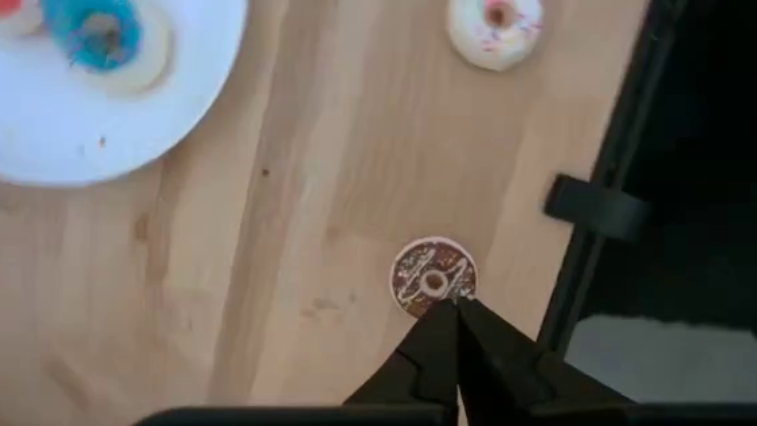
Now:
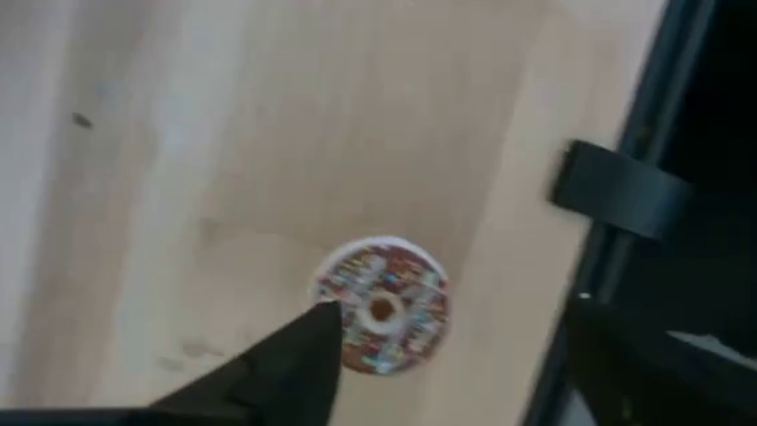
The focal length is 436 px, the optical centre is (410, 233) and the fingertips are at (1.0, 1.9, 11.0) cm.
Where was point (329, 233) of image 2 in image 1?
[403, 234]
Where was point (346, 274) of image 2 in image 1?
[413, 259]
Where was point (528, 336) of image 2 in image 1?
[532, 302]
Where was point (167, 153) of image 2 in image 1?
[308, 189]
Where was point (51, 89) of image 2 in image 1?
[250, 155]
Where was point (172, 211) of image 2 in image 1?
[312, 223]
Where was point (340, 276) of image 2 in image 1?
[409, 260]
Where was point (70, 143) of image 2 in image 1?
[258, 185]
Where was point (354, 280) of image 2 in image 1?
[417, 263]
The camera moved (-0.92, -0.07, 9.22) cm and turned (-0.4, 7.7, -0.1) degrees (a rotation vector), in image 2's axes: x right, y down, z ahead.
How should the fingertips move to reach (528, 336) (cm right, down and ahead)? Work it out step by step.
In image 1: (532, 302)
Lens distortion: small
Without the rotation = (532, 302) rotated by (0.4, -7.7, 0.1) degrees = (471, 297)
Disparity in x = 471 − 528 = -57 px
Pixels from centre = 471 − 410 = 61 px
Depth = (focal length × move right − pixels from centre × move ahead) ÷ disparity = (436 × (-0.92) − 61 × 9.22) ÷ (-57) = (-401.12 − 562.42) ÷ (-57) = -963.54 ÷ (-57) = 16.9 cm
Right of the camera = (x − centre x) × depth ÷ focal length = (528 − 410) × 16.9 ÷ 436 = 4.6 cm
Down from the camera = (y − centre y) × depth ÷ focal length = (336 − 233) × 16.9 ÷ 436 = 4.0 cm
From the fingertips = (right, down, depth) − fingertips = (4.6, 4.0, 16.9) − (1.0, 1.9, 11.0) = (3.6, 2.1, 5.9) cm
If I closed now, would that point be between the fingertips? no
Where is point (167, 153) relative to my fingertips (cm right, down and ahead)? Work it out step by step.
In image 1: (308, 189)
Lens distortion: small
Without the rotation = (308, 189) rotated by (0.4, -7.7, 0.1) degrees = (244, 184)
Disparity in x = 244 − 167 = 77 px
Pixels from centre = 244 − 410 = -166 px
Depth = (focal length × move right − pixels from centre × move ahead) ÷ disparity = (436 × (-0.92) − (-166) × 9.22) ÷ 77 = (-401.12 − (-1530.52)) ÷ 77 = 1129.4 ÷ 77 = 14.7 cm
Right of the camera = (x − centre x) × depth ÷ focal length = (167 − 410) × 14.7 ÷ 436 = -8.2 cm
Down from the camera = (y − centre y) × depth ÷ focal length = (153 − 233) × 14.7 ÷ 436 = -2.7 cm
From the fingertips = (right, down, depth) − fingertips = (-8.2, -2.7, 14.7) − (1.0, 1.9, 11.0) = (-9.2, -4.6, 3.7) cm
If I closed now, would that point be between the fingertips? no
